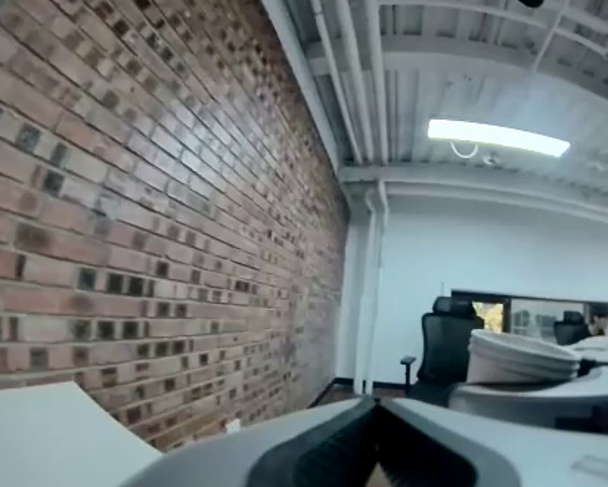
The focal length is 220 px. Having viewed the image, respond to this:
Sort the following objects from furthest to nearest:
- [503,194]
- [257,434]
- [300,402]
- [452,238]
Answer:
[452,238], [503,194], [300,402], [257,434]

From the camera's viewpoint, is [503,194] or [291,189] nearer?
[291,189]

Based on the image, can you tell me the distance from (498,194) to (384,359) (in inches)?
88.31

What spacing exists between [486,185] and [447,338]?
1.599 m

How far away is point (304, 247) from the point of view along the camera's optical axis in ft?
5.153

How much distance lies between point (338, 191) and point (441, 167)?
3.555 feet

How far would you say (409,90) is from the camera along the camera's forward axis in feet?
5.280

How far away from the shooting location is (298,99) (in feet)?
4.415

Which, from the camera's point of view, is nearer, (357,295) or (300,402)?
(300,402)

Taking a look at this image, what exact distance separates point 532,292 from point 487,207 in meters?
1.227

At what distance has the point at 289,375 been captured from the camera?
131.4 centimetres

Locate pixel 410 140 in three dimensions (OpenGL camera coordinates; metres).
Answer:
(1.050, 1.127, -2.126)

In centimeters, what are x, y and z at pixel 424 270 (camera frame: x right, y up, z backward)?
(134.6, -27.7, -225.9)

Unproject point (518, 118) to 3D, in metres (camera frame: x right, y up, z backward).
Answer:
(1.737, 1.235, -1.309)

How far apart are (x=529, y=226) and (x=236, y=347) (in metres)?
3.323

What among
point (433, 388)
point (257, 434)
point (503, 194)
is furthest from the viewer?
point (503, 194)

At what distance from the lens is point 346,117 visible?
1.624 meters

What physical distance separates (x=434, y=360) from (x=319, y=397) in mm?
1161

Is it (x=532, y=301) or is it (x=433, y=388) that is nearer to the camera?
(x=433, y=388)

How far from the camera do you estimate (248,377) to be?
943 mm

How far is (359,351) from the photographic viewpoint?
210.9 centimetres

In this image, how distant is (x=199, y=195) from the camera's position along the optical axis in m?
0.761

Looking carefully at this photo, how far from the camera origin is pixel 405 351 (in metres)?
2.074
